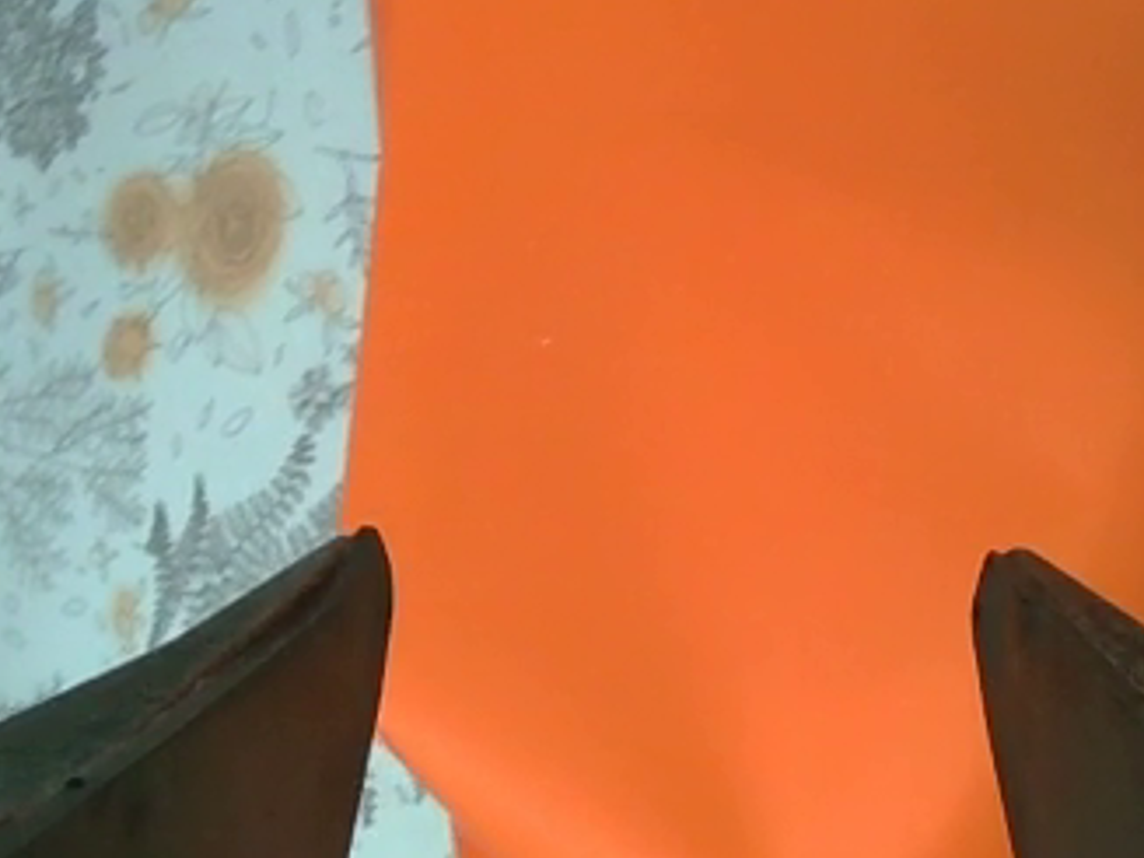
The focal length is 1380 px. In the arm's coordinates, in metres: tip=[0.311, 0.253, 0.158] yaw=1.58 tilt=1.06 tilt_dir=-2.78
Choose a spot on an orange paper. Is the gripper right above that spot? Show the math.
Orange paper: pixel (960, 1)
Going straight down, the gripper lands at: (1069, 554)
Error right in the image ≈ -0.006 m
Error up in the image ≈ 0.099 m
Image right, in the arm's axes = (cos(yaw), sin(yaw)) = (cos(1.58), sin(1.58)) = (-0.009, 1.000)
Image up, in the arm's axes = (-sin(yaw), cos(yaw)) = (-1.000, -0.009)
Move = error right · image right + error up · image up = -0.006 · (-0.009, 1.000) + 0.099 · (-1.000, -0.009) = (-0.099, -0.007) m
Target = tip + move = (0.311, 0.253) + (-0.099, -0.007) = (0.212, 0.246) m
Distance to move = √((-0.099)² + (-0.007)²) = 0.099 m
Lined up (within 0.02 m)? 0.099 ≥ 0.02, so no
